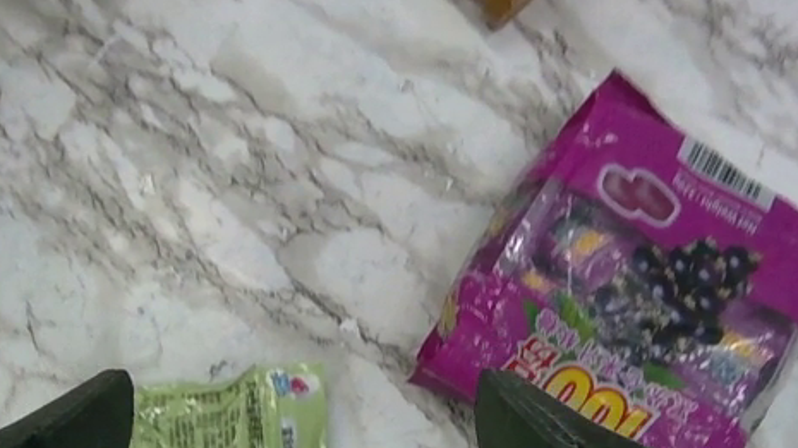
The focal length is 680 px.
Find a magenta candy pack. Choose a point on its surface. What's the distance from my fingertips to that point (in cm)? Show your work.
Where the fingertips would meet: at (303, 381), depth ≈ 14.9 cm
Magenta candy pack: at (642, 278), depth ≈ 27.9 cm
Ahead = object depth - fingertip depth = 27.9 - 14.9 = 13.0 cm
Right of the fingertips ≈ 13.5 cm
Down from the fingertips ≈ -2.6 cm
Distance = sqrt(ahead^2 + right^2 + down^2) = sqrt(13.0^2 + 13.5^2 + (-2.6)^2) = 18.9 cm
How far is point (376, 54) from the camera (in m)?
0.363
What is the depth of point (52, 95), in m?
0.343
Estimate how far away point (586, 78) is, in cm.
36.9
